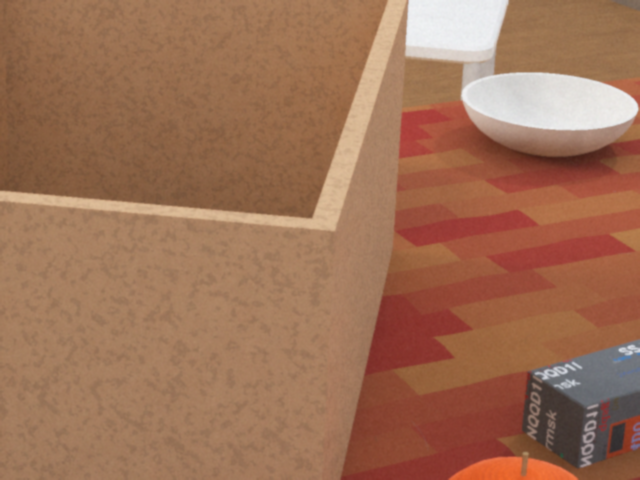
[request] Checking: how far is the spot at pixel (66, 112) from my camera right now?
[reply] 1.10 meters.
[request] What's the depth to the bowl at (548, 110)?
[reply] I'd estimate 1.36 meters.
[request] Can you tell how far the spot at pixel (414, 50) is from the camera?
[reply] About 2.81 meters from the camera.
